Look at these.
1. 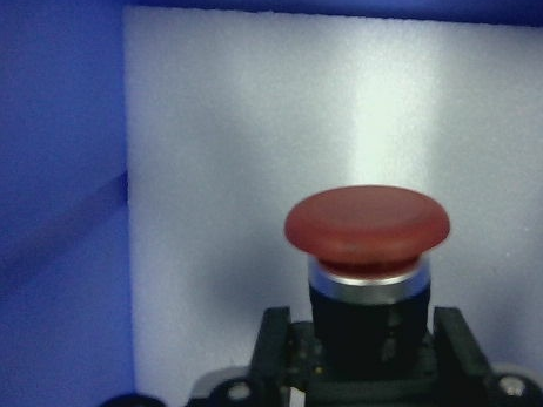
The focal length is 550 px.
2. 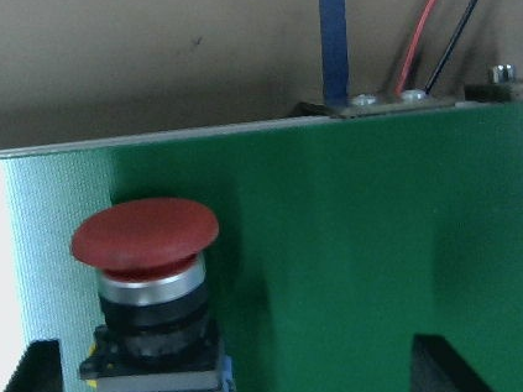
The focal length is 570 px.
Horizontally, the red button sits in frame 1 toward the right.
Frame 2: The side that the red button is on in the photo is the left.
